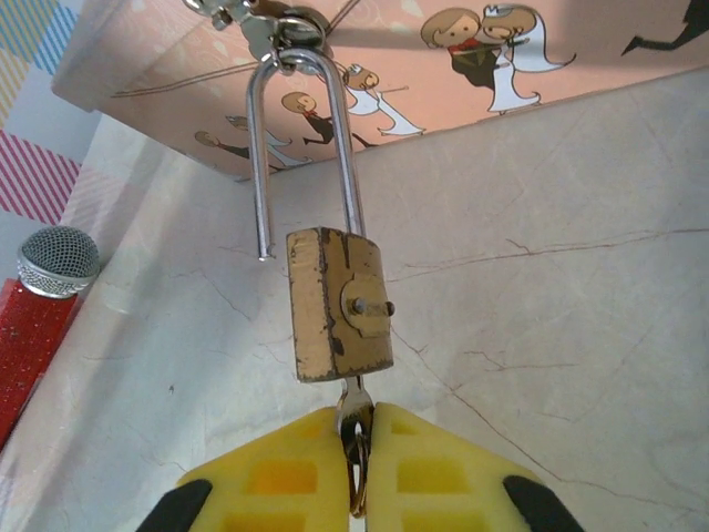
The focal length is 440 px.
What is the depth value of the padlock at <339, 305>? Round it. 8 centimeters
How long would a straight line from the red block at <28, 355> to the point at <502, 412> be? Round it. 37 centimeters
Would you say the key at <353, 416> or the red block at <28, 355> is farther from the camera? The red block
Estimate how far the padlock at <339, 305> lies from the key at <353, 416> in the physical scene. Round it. 2 centimeters
